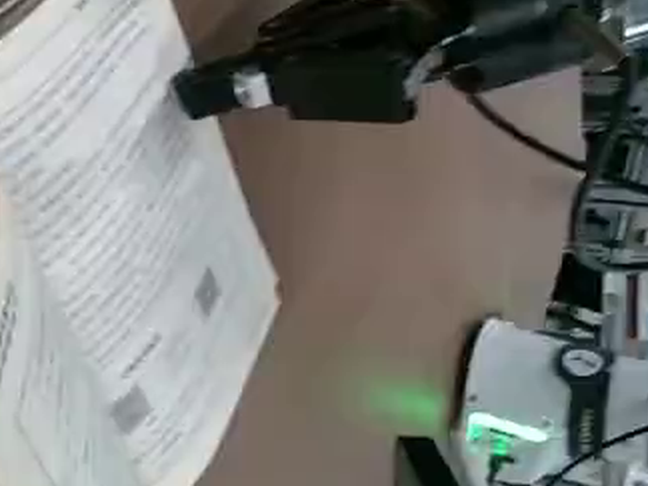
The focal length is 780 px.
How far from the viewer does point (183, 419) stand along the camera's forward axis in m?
0.355

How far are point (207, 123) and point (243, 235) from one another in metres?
0.068

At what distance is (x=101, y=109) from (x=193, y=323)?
114 mm

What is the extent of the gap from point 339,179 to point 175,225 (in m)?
0.226

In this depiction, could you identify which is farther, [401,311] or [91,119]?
[401,311]

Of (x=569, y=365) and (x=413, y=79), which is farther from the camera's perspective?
(x=569, y=365)

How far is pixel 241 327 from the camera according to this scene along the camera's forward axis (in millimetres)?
404

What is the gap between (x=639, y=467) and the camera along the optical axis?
2.718 ft

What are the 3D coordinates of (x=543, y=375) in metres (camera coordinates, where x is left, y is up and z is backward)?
(-0.223, -0.135, -0.853)

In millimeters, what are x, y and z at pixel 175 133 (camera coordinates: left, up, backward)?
(69, 51, -350)

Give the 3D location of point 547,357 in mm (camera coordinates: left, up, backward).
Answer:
(-230, -118, -863)

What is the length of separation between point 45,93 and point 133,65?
60 millimetres

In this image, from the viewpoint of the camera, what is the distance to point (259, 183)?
17.81 inches

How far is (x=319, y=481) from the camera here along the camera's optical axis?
0.581m

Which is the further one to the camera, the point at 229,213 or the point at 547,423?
the point at 547,423

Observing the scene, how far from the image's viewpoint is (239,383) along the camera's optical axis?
40.0 cm

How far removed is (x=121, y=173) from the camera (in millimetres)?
304

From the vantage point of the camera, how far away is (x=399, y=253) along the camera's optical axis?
677 mm

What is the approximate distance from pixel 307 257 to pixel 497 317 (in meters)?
0.548

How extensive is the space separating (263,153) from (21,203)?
0.686 ft

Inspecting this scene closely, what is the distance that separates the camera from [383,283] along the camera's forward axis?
65.1 cm

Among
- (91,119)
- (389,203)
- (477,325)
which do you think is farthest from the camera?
(477,325)

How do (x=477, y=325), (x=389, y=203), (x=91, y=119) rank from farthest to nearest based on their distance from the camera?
(x=477, y=325) → (x=389, y=203) → (x=91, y=119)
